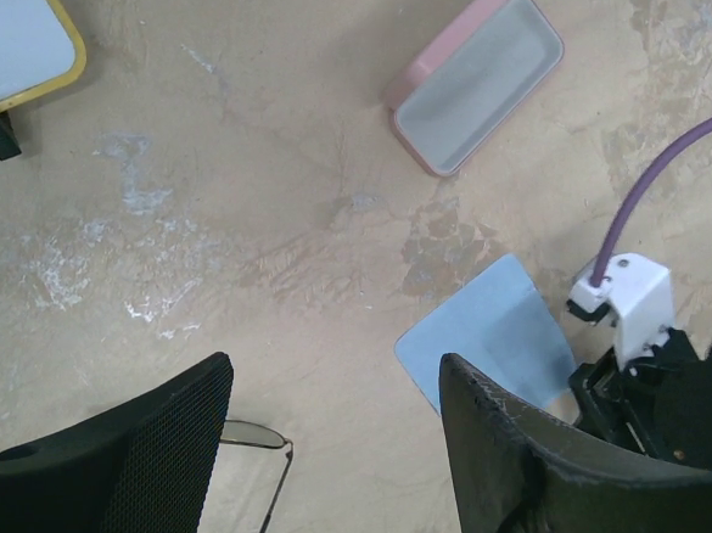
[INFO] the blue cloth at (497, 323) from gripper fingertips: 29.2cm.
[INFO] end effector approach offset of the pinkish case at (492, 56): 32.4cm.
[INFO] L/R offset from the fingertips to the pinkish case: Right by 12.0cm.
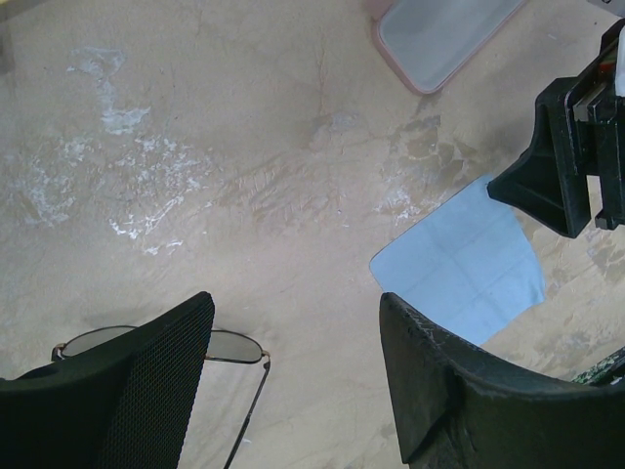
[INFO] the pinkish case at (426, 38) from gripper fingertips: 24.9cm.
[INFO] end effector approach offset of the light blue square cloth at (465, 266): 13.0cm.
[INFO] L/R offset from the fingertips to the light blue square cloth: Right by 14.3cm.
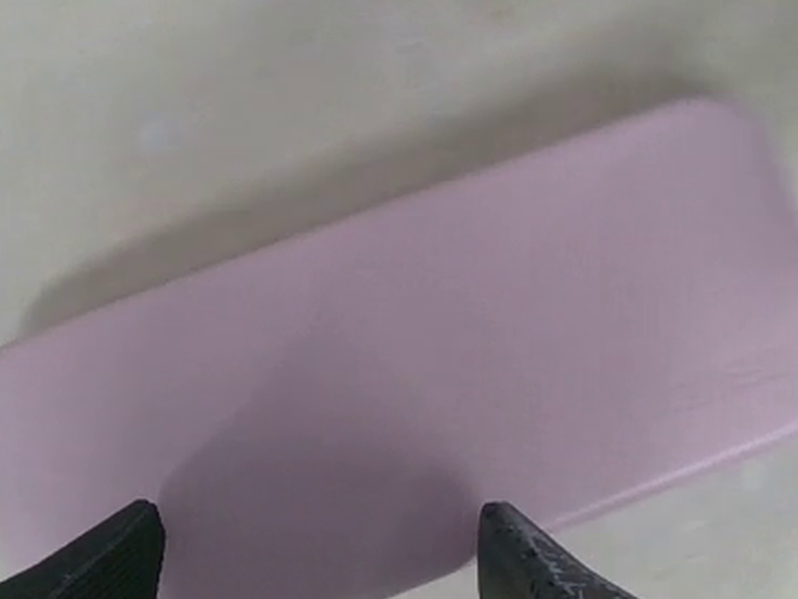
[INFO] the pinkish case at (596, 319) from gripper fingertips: 6.1cm.
